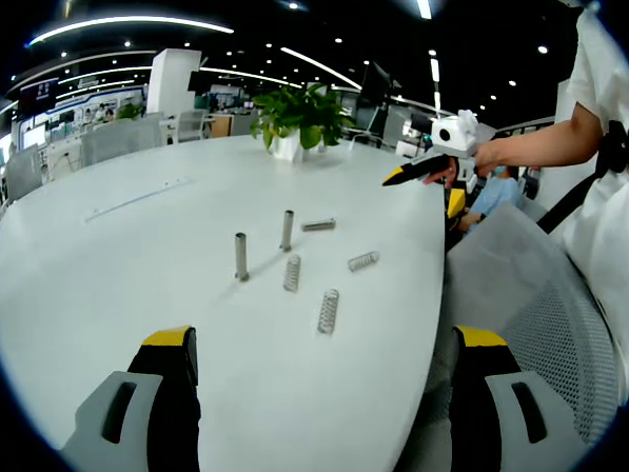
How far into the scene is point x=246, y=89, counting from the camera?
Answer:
520.4 centimetres
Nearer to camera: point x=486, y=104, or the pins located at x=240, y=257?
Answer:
the pins located at x=240, y=257
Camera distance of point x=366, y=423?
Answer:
12.6 centimetres
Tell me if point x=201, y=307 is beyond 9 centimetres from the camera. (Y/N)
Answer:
Y
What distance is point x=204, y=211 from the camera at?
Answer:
36.4 centimetres
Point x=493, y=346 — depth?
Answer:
6.4 centimetres
